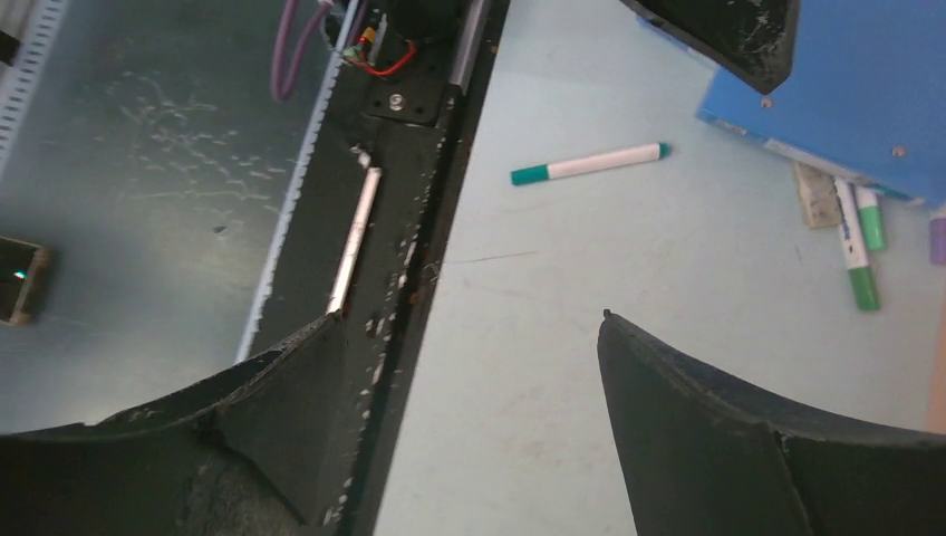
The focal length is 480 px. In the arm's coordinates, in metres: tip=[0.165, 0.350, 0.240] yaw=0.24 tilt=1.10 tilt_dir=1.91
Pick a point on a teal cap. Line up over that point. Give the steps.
Teal cap: at (527, 175)
Spot straight below the gripper: (526, 348)
Offset right in the picture ≈ 0.004 m
Offset up in the picture ≈ 0.137 m
Picture right, in the arm's axes = (cos(yaw), sin(yaw)) = (cos(0.24), sin(0.24)) = (0.971, 0.238)
Picture up, in the arm's axes = (-sin(yaw), cos(yaw)) = (-0.238, 0.971)
Move = offset right * picture right + offset up * picture up = 0.004 * (0.971, 0.238) + 0.137 * (-0.238, 0.971) = (-0.029, 0.134) m
Target = tip + move = (0.165, 0.350) + (-0.029, 0.134) = (0.136, 0.484) m
Distance to move = sqrt((-0.029)^2 + 0.134^2) = 0.137 m
Already lined up (within 0.02 m)? 0.137 >= 0.02, so no
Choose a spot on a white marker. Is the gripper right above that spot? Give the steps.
White marker: at (655, 151)
Spot straight below the gripper: (526, 348)
Offset right in the picture ≈ 0.102 m
Offset up in the picture ≈ 0.149 m
Picture right, in the arm's axes = (cos(yaw), sin(yaw)) = (cos(0.24), sin(0.24)) = (0.971, 0.238)
Picture up, in the arm's axes = (-sin(yaw), cos(yaw)) = (-0.238, 0.971)
Move = offset right * picture right + offset up * picture up = 0.102 * (0.971, 0.238) + 0.149 * (-0.238, 0.971) = (0.064, 0.169) m
Target = tip + move = (0.165, 0.350) + (0.064, 0.169) = (0.229, 0.519) m
Distance to move = sqrt(0.064^2 + 0.169^2) = 0.181 m
Lined up (within 0.02 m)? 0.181 >= 0.02, so no
